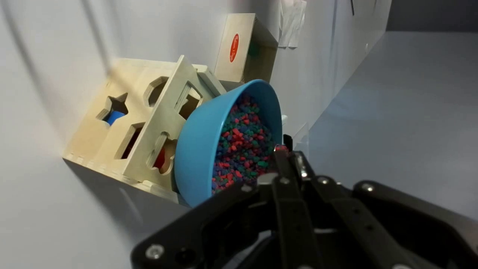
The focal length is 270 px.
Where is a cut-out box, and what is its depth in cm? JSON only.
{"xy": [145, 129], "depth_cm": 24.3}
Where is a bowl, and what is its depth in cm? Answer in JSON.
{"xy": [198, 139], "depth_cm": 23.7}
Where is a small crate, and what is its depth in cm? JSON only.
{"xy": [239, 36], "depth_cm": 51.3}
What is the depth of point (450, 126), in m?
1.248
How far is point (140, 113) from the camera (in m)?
0.289
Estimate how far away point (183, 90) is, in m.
0.281
